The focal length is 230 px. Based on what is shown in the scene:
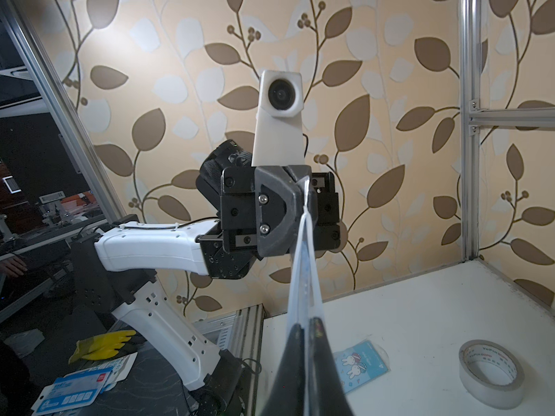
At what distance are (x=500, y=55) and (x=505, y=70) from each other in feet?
0.131

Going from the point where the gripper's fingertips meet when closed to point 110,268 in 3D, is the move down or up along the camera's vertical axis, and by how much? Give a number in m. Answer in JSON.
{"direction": "down", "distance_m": 0.038}

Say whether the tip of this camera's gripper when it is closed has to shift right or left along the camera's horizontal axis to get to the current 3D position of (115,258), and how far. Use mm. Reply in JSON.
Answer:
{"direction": "left", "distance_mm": 251}

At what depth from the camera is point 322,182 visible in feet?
0.711

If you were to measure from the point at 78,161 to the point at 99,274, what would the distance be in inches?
17.39

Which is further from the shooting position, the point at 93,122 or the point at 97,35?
the point at 93,122

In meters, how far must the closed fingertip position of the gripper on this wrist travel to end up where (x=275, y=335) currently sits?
0.672

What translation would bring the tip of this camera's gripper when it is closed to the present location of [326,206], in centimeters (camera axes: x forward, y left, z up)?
(11.1, -3.5, 5.0)

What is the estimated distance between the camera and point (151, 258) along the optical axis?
367 mm

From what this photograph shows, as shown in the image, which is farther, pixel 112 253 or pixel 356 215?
pixel 356 215

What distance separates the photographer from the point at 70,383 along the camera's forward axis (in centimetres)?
77.5

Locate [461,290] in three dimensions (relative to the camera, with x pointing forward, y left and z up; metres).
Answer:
(0.605, -0.516, -0.217)

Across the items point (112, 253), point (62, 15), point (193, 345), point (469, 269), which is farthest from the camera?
point (469, 269)

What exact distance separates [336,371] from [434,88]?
770 mm

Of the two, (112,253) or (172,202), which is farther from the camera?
(172,202)

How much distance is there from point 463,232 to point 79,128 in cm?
118.3

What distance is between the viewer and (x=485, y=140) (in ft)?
1.954

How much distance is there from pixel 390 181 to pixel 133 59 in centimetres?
75.8

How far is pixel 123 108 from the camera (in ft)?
2.133

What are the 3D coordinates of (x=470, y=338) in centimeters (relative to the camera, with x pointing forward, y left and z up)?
(49.0, -44.0, -27.9)

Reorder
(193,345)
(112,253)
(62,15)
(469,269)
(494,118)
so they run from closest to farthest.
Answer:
(112,253) → (193,345) → (494,118) → (62,15) → (469,269)

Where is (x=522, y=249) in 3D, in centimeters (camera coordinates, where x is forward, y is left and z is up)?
(55.4, -65.3, -10.4)

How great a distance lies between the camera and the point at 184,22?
58.2 centimetres

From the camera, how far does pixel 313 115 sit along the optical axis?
25.01 inches

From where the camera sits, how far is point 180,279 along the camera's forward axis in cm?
82.0

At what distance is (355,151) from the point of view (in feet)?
2.172

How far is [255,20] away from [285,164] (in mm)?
537
